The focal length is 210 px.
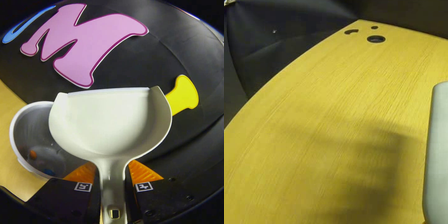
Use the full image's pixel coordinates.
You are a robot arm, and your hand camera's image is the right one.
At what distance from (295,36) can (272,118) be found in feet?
1.717

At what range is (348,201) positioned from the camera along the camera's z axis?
0.833 ft

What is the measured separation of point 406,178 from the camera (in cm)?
26.0

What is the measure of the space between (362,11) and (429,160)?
2.282ft

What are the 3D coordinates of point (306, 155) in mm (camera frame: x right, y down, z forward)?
(-51, 73, 320)

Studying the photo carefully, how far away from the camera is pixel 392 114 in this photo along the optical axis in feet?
1.158

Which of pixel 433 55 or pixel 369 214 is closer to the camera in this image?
pixel 369 214

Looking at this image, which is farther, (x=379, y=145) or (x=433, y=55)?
(x=433, y=55)

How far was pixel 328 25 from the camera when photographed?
735mm

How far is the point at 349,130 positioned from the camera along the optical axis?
0.340 meters

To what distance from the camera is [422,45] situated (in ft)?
1.759

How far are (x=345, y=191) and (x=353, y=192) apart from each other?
0.47 inches

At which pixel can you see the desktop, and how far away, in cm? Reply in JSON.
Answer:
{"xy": [327, 108], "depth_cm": 38.6}

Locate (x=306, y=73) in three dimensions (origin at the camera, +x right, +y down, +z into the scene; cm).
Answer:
(-7.7, -9.8, 48.0)

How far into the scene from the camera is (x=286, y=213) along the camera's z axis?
0.847 ft

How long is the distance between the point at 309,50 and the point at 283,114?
0.261 m

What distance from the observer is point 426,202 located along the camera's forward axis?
99 mm

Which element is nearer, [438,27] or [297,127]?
[297,127]
